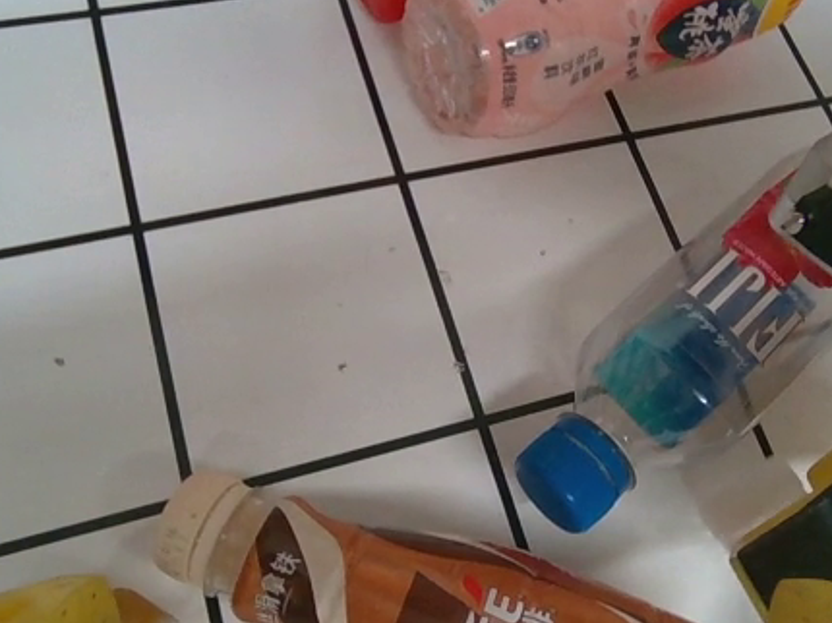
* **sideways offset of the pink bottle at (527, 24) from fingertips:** Right by 3 cm
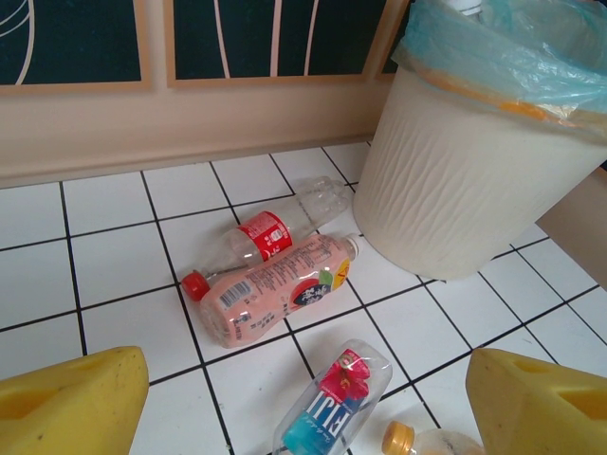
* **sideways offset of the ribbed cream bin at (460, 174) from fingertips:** Right by 16 cm
